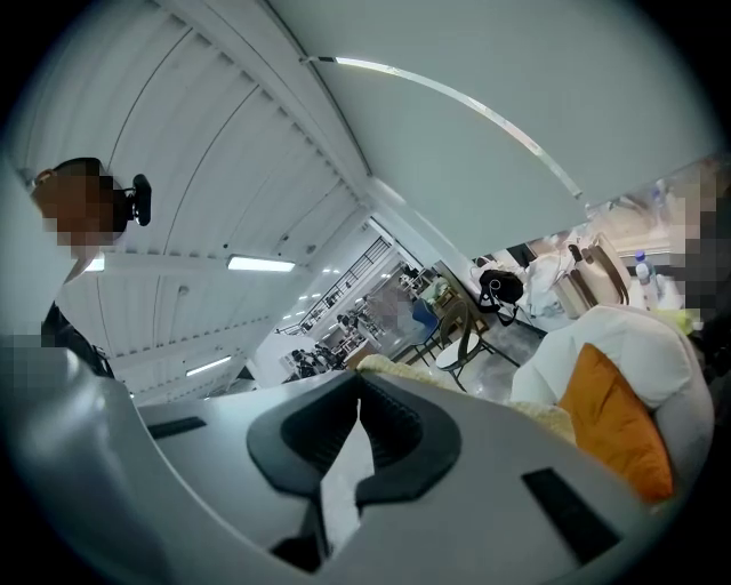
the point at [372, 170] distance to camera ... 6.9 feet
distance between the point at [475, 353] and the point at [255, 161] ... 8.6 feet
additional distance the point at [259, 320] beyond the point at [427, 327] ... 5.7 feet
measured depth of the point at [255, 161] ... 4.4 feet
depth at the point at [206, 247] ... 5.2 feet
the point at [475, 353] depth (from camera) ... 3.6 feet
